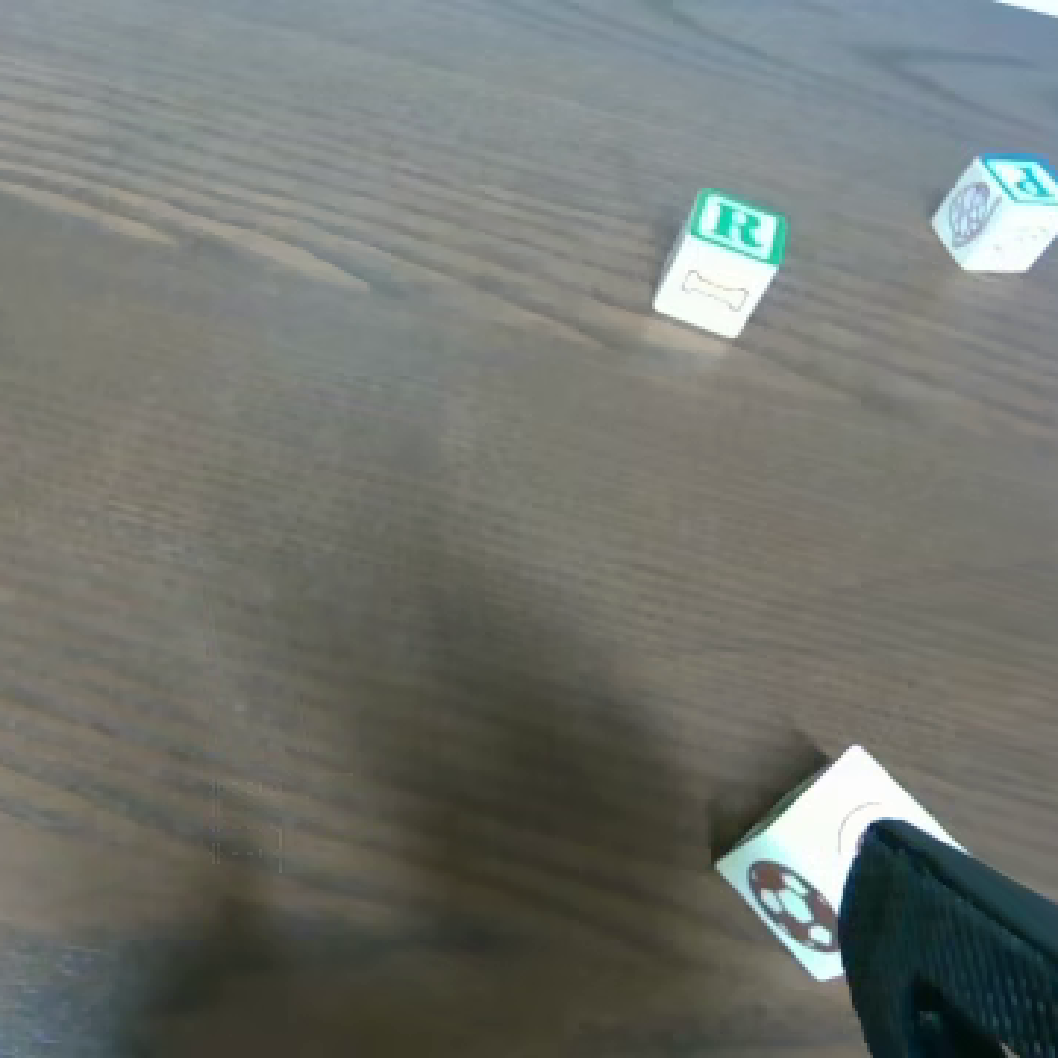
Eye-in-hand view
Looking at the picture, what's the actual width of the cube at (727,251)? About 31 mm.
